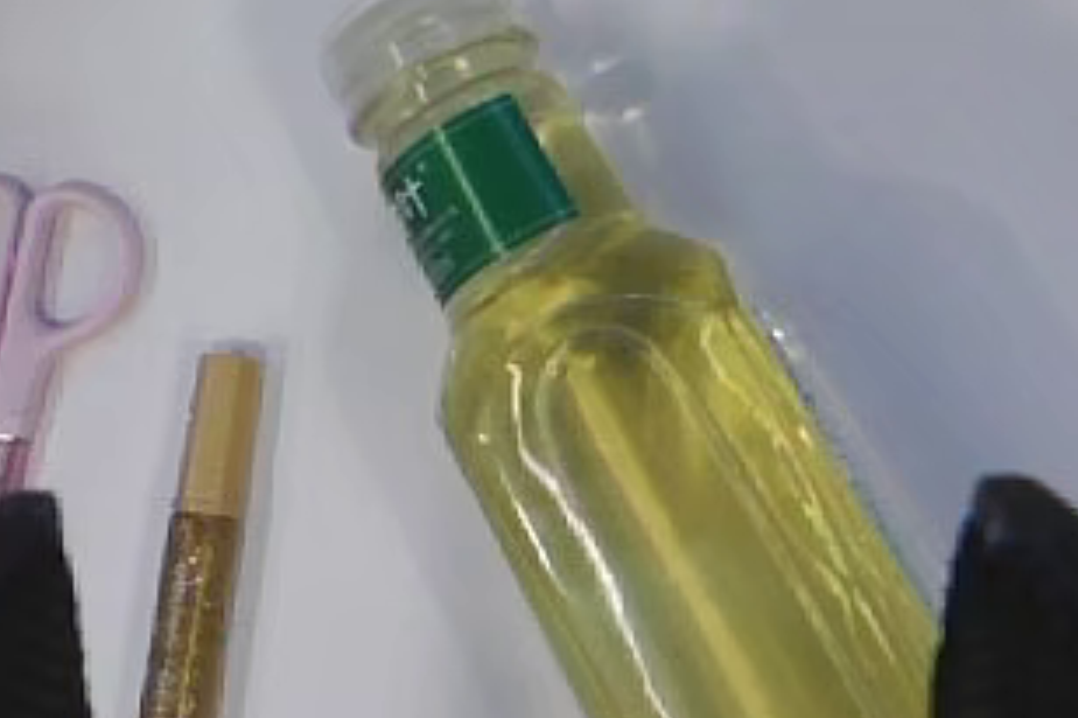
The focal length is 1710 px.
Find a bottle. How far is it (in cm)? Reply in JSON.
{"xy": [726, 604], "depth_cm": 28.2}
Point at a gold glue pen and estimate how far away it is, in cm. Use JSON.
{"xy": [180, 709], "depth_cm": 33.6}
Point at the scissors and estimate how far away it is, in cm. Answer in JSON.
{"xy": [8, 341], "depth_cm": 36.4}
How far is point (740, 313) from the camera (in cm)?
29.7
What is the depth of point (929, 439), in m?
0.334
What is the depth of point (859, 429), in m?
0.336
